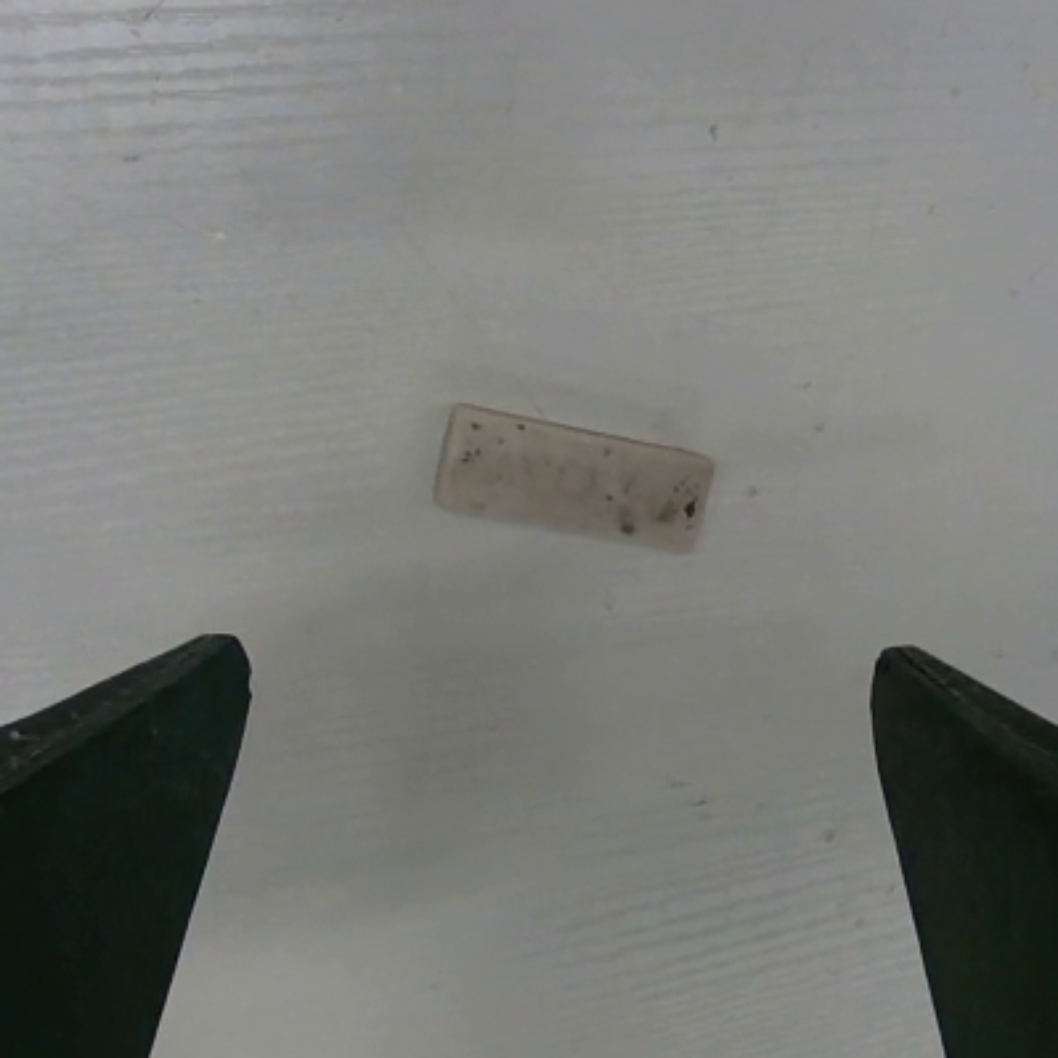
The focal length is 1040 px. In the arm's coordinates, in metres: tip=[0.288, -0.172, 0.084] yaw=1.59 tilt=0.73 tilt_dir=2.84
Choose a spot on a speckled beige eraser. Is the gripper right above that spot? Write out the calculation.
Speckled beige eraser: pixel (510, 468)
Where the gripper would land: (476, 564)
Offset right in the image: about 0.005 m
Offset up in the image: about 0.021 m
Image right, in the arm's axes = (cos(yaw), sin(yaw)) = (cos(1.59), sin(1.59)) = (-0.019, 1.000)
Image up, in the arm's axes = (-sin(yaw), cos(yaw)) = (-1.000, -0.019)
Move = offset right * image right + offset up * image up = 0.005 * (-0.019, 1.000) + 0.021 * (-1.000, -0.019) = (-0.021, 0.005) m
Target = tip + move = (0.288, -0.172) + (-0.021, 0.005) = (0.267, -0.167) m
Distance to move = sqrt((-0.021)^2 + 0.005^2) = 0.022 m
Lined up (within 0.02 m)? 0.022 >= 0.02, so no
